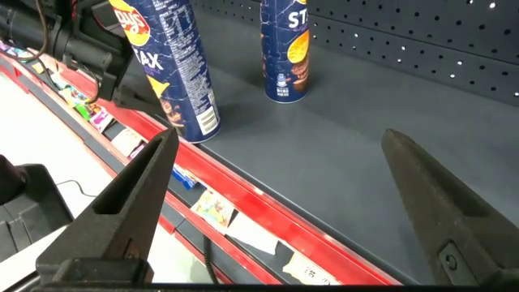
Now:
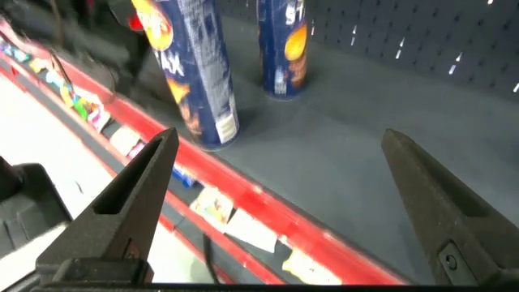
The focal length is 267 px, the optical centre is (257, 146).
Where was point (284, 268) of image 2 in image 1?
[284, 270]
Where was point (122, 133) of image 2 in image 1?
[124, 134]
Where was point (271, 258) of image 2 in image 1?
[272, 260]
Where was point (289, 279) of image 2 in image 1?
[289, 281]
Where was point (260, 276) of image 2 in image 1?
[261, 278]
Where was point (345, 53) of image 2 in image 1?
[347, 57]
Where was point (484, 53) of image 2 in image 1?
[485, 58]
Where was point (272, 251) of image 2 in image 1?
[272, 253]
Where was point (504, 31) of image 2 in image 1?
[506, 35]
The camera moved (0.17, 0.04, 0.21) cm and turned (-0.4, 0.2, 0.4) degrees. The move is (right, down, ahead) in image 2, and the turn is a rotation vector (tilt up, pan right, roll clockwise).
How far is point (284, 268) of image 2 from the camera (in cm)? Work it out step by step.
Same point in image 1: (284, 270)
Lens distortion: small
With the camera's turn undone = (284, 270) rotated by (0.4, -0.2, -0.4) degrees = (284, 268)
Disparity in x = 284 - 284 = 0 px, too small to triangulate
Depth: about 61.6 cm
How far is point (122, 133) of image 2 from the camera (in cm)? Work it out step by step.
Same point in image 1: (124, 134)
Lens distortion: small
With the camera's turn undone = (124, 134) rotated by (0.4, -0.2, -0.4) degrees = (123, 133)
Disparity in x = 123 - 122 = 1 px, too small to triangulate
Depth: about 94.6 cm
